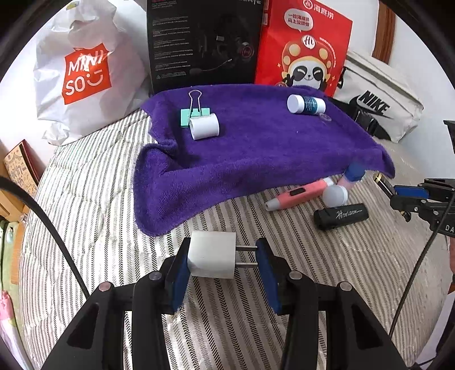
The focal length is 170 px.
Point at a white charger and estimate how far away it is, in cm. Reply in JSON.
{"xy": [212, 258], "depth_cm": 9.8}
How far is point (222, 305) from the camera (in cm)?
11.0
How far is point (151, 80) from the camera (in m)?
0.250
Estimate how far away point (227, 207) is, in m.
0.160
